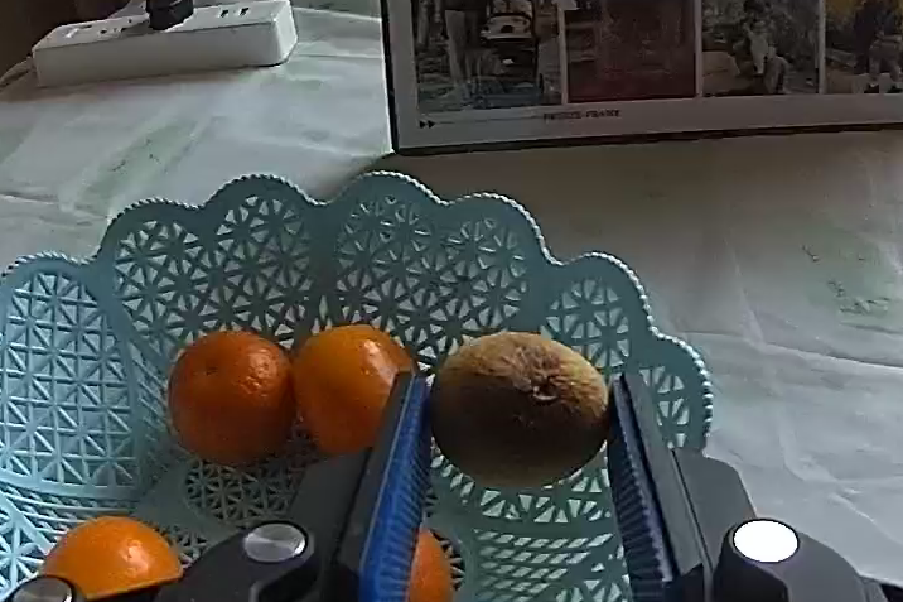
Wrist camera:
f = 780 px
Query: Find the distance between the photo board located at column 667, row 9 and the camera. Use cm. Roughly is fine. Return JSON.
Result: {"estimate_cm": 35}
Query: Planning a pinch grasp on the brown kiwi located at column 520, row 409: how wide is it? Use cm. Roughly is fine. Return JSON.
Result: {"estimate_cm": 3}
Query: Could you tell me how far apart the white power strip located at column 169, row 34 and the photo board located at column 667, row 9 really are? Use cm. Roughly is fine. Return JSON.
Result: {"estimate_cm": 30}
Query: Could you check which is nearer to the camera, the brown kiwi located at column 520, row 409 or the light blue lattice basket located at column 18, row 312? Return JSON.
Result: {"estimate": "brown kiwi"}
